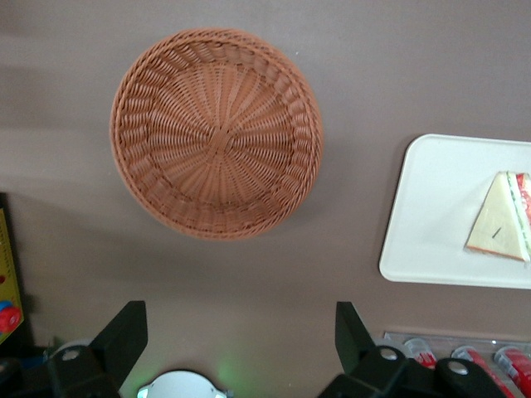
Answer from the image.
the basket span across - 11.4 inches
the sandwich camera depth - 19.7 inches
